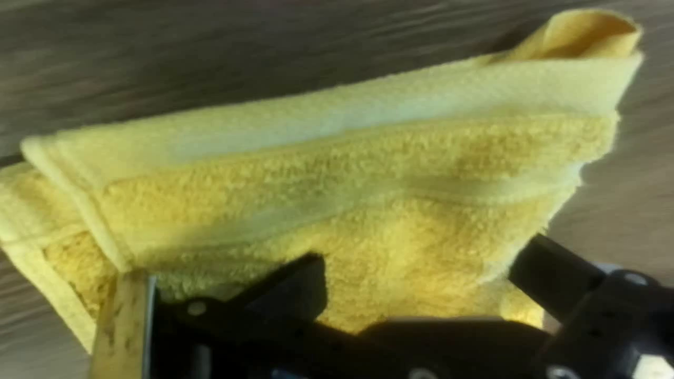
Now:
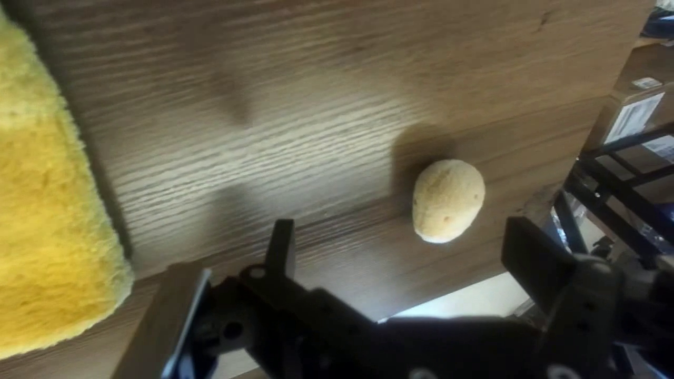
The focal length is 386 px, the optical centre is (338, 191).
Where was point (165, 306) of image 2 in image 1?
on the gripper
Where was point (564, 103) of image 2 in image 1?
out of view
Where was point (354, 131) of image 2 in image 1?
hidden
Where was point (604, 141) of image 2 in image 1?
out of view
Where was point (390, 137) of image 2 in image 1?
hidden
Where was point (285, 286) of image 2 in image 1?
on the gripper
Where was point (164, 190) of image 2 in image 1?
hidden
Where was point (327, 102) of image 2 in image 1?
hidden
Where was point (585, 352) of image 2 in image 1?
on the gripper
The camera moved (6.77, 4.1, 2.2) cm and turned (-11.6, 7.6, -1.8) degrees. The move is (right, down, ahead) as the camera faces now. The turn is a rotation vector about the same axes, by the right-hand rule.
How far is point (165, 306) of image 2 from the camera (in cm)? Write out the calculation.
Same point in image 1: it moves with the camera, so can't triangulate
Depth by eye: about 9.8 cm
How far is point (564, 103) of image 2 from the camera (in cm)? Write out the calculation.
Same point in image 1: out of view, so can't triangulate
Depth by eye: about 22.2 cm
